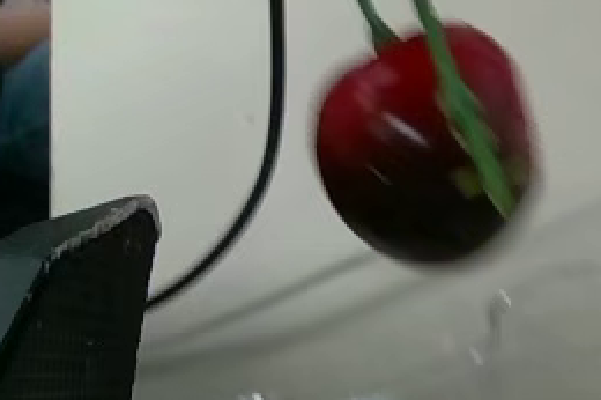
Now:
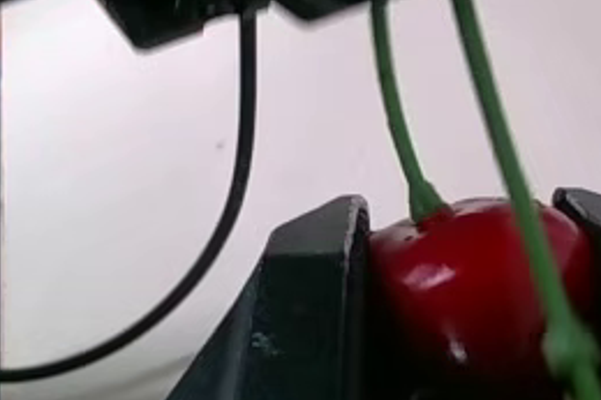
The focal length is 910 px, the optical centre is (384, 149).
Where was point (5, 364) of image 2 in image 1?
hidden
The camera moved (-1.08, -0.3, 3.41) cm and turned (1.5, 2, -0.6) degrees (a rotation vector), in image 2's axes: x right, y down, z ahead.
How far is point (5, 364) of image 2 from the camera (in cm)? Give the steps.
In image 1: hidden, so can't triangulate
Depth by eye ≈ 33.9 cm
